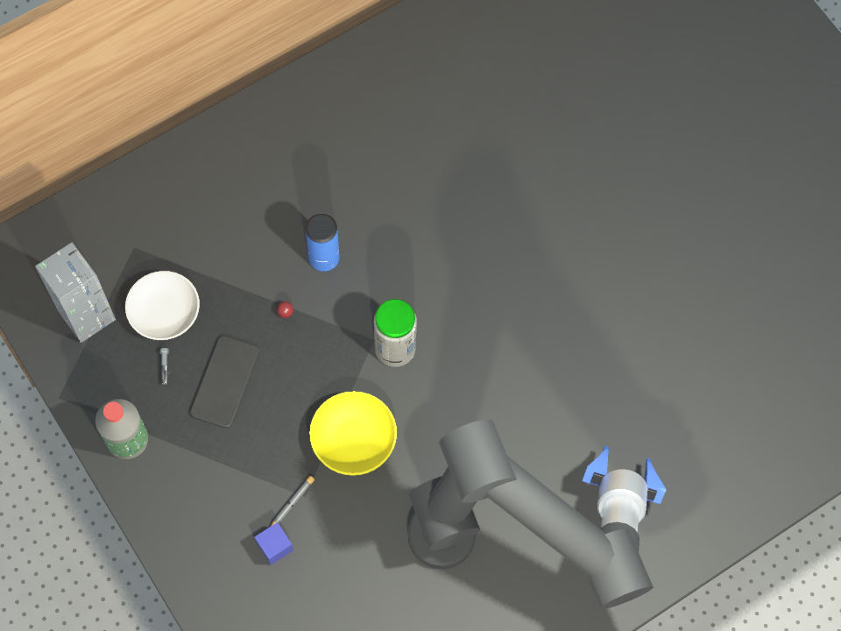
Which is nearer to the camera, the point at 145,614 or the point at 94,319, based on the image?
the point at 94,319

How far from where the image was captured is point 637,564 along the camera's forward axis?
2.478 meters

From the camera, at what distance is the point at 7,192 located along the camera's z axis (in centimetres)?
299.3

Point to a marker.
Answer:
(293, 500)

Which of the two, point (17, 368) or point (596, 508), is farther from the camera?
point (17, 368)

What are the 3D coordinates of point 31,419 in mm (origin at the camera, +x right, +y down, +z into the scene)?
(-848, 227, 3745)

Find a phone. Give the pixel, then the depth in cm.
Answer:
[224, 381], 287.6 cm

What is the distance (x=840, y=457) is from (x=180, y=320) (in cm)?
113.2

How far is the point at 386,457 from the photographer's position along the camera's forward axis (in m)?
2.803

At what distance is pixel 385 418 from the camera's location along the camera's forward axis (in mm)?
2845

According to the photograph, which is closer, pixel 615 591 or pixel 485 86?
pixel 615 591

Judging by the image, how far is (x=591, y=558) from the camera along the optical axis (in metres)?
2.464

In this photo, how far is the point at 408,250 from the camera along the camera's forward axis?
9.759 feet

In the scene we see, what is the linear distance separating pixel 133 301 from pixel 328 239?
359 mm

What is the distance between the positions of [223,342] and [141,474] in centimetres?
26.2

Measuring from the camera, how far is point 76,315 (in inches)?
110.33

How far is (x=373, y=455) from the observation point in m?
2.837

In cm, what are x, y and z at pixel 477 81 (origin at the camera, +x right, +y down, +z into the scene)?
(10.3, -42.1, 309.2)

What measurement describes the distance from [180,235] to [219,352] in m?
0.232
